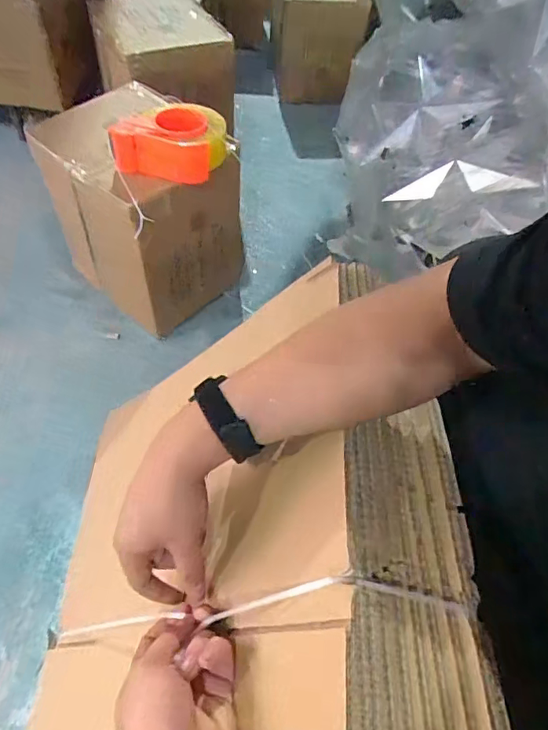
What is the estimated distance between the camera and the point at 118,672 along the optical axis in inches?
19.52

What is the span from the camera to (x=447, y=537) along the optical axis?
0.40 metres

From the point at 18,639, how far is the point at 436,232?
2.665 feet

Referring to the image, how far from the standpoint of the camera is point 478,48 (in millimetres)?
907

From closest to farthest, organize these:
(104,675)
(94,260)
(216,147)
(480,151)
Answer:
(104,675) < (216,147) < (480,151) < (94,260)

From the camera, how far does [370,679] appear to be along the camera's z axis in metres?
0.32

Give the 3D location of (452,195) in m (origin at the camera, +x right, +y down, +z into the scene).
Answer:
(0.278, -0.264, 0.785)

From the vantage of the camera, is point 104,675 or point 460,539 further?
point 104,675

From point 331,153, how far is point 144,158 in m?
0.87

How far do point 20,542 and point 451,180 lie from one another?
86.5 centimetres

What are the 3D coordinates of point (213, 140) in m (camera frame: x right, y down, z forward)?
(-0.090, -0.333, 0.748)

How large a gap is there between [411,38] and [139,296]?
2.392ft

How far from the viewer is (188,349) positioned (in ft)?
3.30

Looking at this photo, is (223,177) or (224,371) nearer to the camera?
(224,371)

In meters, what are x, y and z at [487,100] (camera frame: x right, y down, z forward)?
(0.382, -0.473, 0.902)

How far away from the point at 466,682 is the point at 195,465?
0.784ft

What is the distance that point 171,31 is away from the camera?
3.489 ft

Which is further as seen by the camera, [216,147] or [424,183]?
[424,183]

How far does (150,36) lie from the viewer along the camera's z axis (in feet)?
3.55

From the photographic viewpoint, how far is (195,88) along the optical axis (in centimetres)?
126.4

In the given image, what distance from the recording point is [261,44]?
165.7 centimetres

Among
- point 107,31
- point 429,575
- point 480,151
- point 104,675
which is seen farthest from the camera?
point 107,31

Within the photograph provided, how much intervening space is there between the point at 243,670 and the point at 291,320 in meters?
0.33
